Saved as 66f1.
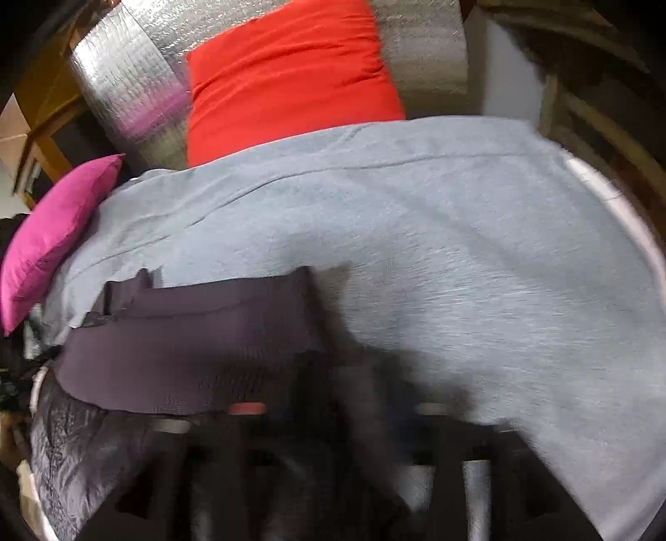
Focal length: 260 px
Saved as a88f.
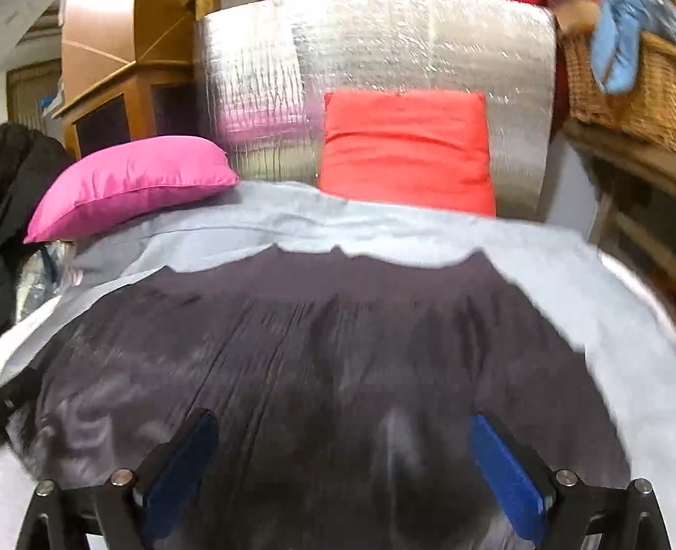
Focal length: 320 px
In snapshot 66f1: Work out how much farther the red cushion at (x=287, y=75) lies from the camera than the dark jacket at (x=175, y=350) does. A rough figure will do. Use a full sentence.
Compared with the dark jacket at (x=175, y=350), the red cushion at (x=287, y=75) is farther from the lens by 6 in.
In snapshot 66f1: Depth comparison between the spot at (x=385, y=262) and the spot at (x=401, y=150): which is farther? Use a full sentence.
For the spot at (x=385, y=262) versus the spot at (x=401, y=150), the deeper object is the spot at (x=401, y=150).
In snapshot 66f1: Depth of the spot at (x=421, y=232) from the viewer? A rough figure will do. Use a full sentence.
The spot at (x=421, y=232) has a depth from the camera of 6 in.
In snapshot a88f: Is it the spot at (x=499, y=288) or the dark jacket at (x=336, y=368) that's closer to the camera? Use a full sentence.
Checking the spot at (x=499, y=288) against the dark jacket at (x=336, y=368), the one with less depth is the dark jacket at (x=336, y=368).
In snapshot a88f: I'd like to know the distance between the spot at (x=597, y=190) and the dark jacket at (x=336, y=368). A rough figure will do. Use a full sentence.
A straight line from the spot at (x=597, y=190) to the dark jacket at (x=336, y=368) would be 39 in long.
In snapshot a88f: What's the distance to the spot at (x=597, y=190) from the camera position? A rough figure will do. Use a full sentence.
The camera sees the spot at (x=597, y=190) at a depth of 27 in.
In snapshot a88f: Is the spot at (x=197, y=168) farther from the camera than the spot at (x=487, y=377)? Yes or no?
yes
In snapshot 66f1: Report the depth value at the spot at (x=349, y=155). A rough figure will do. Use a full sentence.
The camera depth at the spot at (x=349, y=155) is 9 in.
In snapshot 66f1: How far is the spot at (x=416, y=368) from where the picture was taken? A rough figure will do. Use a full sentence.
The camera depth at the spot at (x=416, y=368) is 5 in.
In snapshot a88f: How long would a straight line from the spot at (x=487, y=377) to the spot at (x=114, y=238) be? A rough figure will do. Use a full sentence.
distance from the spot at (x=487, y=377) to the spot at (x=114, y=238) is roughly 24 in
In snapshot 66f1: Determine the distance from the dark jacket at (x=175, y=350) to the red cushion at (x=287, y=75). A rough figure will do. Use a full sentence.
The distance separating the dark jacket at (x=175, y=350) and the red cushion at (x=287, y=75) is roughly 16 in.
